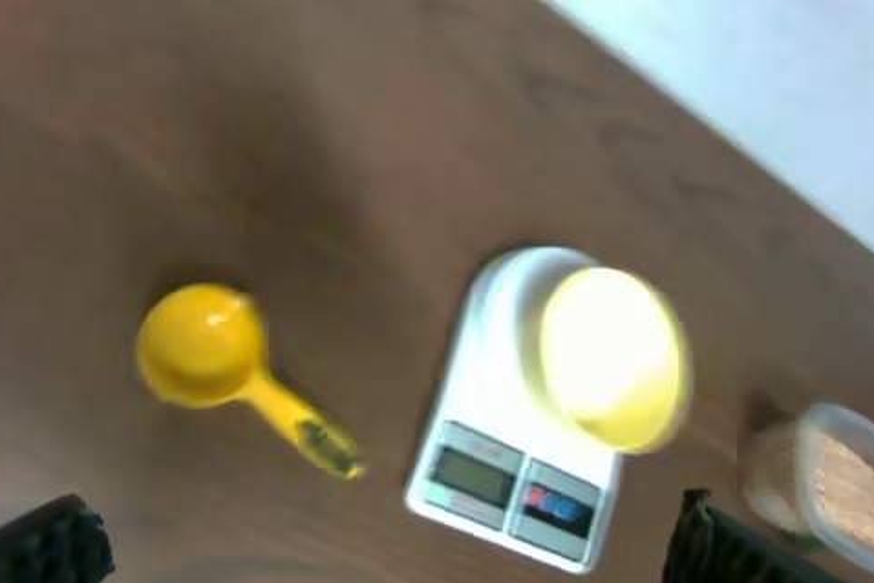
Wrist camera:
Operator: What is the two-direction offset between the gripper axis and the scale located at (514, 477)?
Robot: 84 millimetres right, then 195 millimetres down
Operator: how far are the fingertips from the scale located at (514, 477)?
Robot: about 325 millimetres
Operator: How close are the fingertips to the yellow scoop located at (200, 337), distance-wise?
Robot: about 257 millimetres
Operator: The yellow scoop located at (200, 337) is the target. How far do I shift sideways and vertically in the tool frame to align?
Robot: 105 millimetres left, then 76 millimetres down
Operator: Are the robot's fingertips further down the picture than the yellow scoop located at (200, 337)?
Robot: yes
